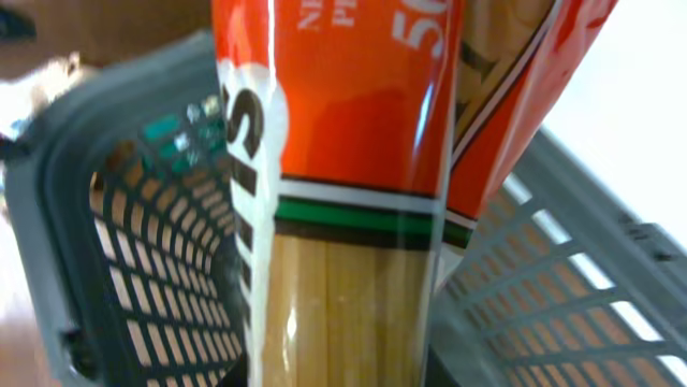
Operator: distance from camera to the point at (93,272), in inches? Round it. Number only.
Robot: 8
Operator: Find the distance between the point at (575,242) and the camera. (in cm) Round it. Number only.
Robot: 22
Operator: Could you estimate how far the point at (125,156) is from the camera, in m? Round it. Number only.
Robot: 0.25
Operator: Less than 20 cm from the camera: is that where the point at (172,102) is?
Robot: No
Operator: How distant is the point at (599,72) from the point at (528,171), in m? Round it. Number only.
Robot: 0.20
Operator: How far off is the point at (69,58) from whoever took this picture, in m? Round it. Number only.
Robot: 0.56
